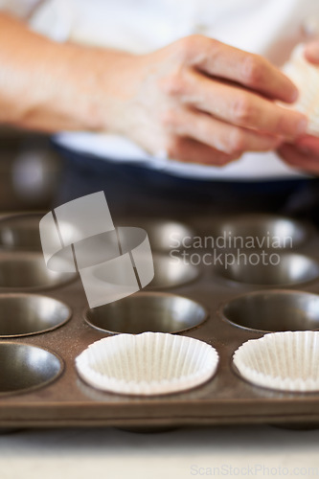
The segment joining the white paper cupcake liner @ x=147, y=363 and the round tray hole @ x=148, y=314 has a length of 6.3 cm.
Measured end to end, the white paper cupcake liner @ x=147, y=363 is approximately 7.4 cm.
